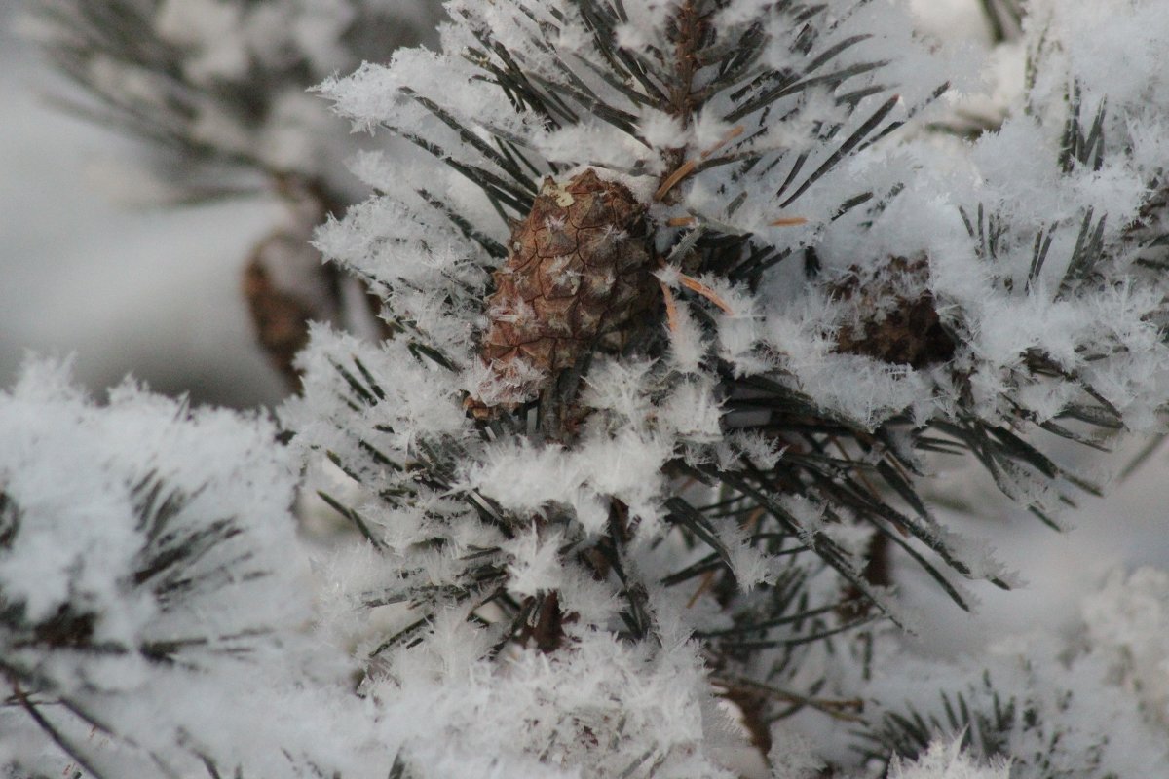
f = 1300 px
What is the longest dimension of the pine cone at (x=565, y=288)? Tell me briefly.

It comes to about 4.4 cm.

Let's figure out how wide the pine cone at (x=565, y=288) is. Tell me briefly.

Roughly 2.3 cm.

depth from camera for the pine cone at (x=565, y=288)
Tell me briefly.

Roughly 20.9 cm.

